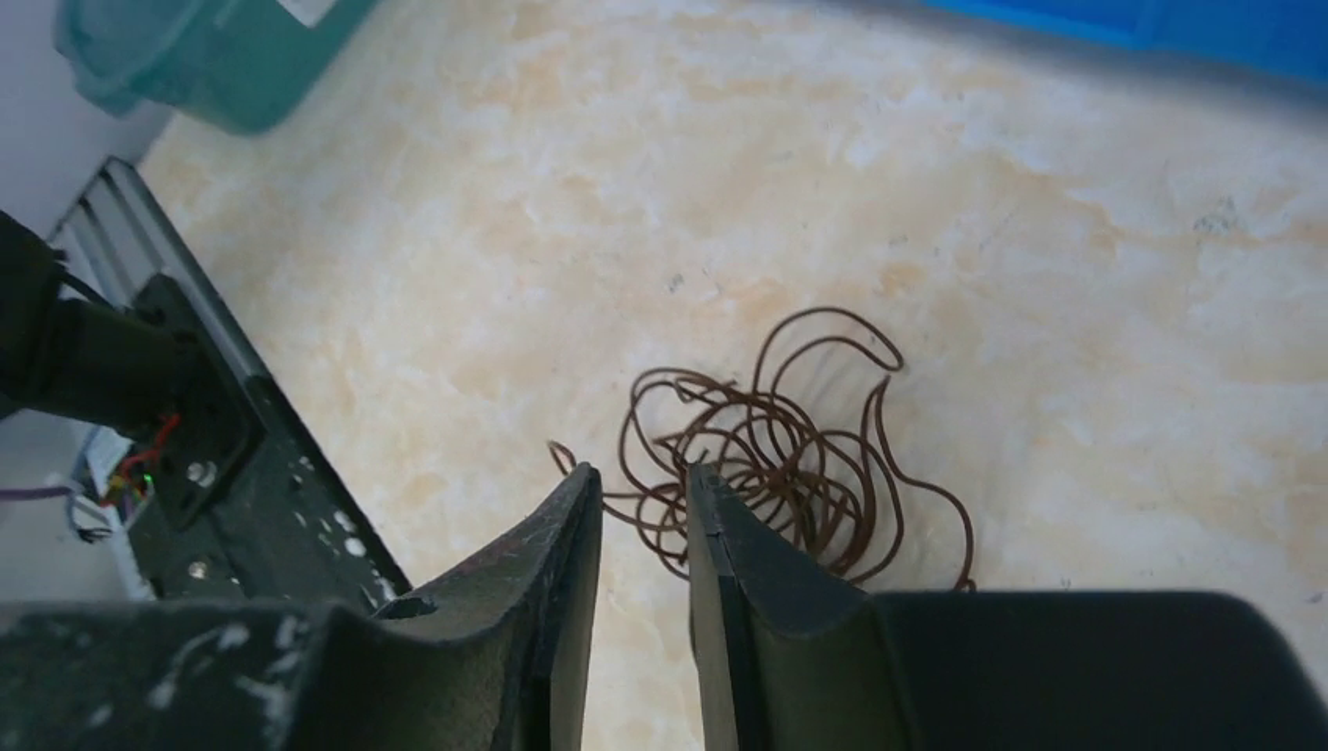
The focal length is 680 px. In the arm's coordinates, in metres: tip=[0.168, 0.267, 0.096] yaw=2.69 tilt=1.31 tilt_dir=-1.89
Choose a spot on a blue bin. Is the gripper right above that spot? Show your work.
Blue bin: pixel (1261, 35)
Spot straight below the gripper: (768, 538)
Gap right in the picture ~ 0.150 m
Gap up in the picture ~ 0.105 m
Picture right, in the arm's axes = (cos(yaw), sin(yaw)) = (cos(2.69), sin(2.69)) = (-0.900, 0.436)
Picture up, in the arm's axes = (-sin(yaw), cos(yaw)) = (-0.436, -0.900)
Move = gap right * picture right + gap up * picture up = 0.150 * (-0.900, 0.436) + 0.105 * (-0.436, -0.900) = (-0.181, -0.029) m
Target = tip + move = (0.168, 0.267) + (-0.181, -0.029) = (-0.013, 0.238) m
Length of the move = sqrt((-0.181)**2 + (-0.029)**2) = 0.183 m
Lined up (within 0.02 m)? 0.183 >= 0.02, so no
